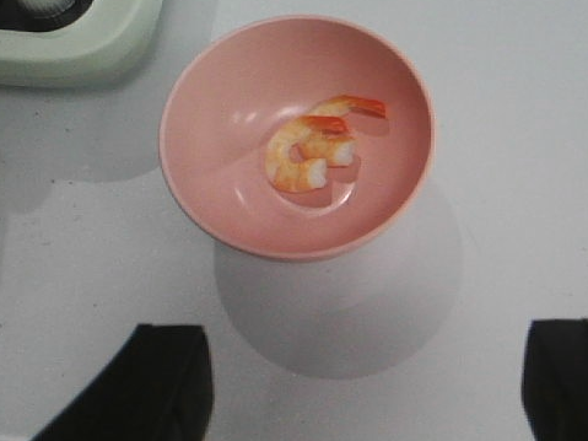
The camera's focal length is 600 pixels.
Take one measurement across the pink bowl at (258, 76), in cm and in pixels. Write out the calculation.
Real size: about 13.2 cm
Opposite edges: (160, 138), (433, 138)
Size in pixels = 433 - 160 = 273 px
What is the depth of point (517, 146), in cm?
35.4
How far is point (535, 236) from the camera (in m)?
0.33
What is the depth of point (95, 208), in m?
0.34
